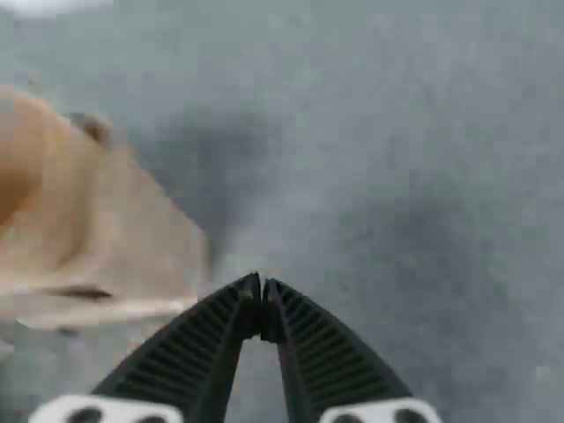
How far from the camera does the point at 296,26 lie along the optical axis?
35.2 centimetres

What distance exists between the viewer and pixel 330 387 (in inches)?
3.24

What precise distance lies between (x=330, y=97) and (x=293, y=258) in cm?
13.7

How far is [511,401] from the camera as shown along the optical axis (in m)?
0.262

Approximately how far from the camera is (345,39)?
346 millimetres

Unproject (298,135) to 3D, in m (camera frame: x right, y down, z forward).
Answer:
(0.006, -0.062, 0.322)

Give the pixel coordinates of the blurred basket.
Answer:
(84, 239)

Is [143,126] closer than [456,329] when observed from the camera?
No

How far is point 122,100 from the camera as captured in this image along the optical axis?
1.134 ft

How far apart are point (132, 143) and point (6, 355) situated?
18.4 centimetres

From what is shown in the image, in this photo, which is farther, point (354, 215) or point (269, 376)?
point (354, 215)

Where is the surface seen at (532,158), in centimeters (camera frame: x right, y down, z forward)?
(18.6, -4.1, 30.7)

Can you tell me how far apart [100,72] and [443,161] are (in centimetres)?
31.0

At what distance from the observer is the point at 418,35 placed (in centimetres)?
34.4

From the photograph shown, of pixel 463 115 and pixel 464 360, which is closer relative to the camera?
pixel 464 360

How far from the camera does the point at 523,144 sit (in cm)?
31.1

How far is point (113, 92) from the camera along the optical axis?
1.153 feet

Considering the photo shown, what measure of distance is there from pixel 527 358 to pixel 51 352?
33.4cm
